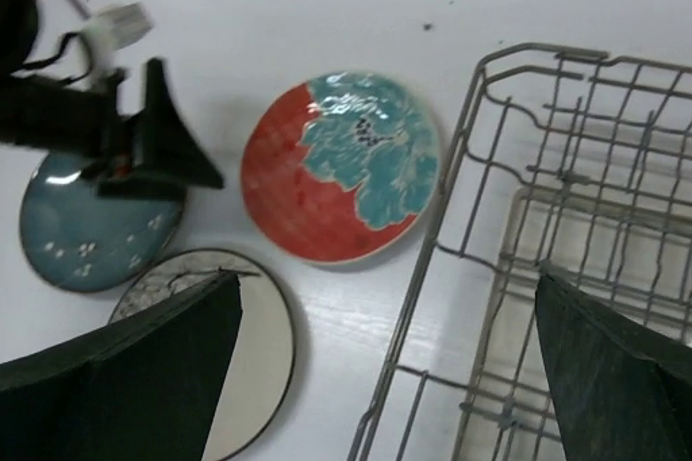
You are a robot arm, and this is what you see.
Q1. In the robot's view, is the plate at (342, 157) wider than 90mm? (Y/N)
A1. Y

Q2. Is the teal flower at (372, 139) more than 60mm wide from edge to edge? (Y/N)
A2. Y

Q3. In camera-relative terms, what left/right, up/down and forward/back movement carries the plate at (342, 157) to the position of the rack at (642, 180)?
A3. Right: 276mm, down: 32mm and back: 104mm

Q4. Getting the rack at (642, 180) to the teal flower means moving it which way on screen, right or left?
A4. Left

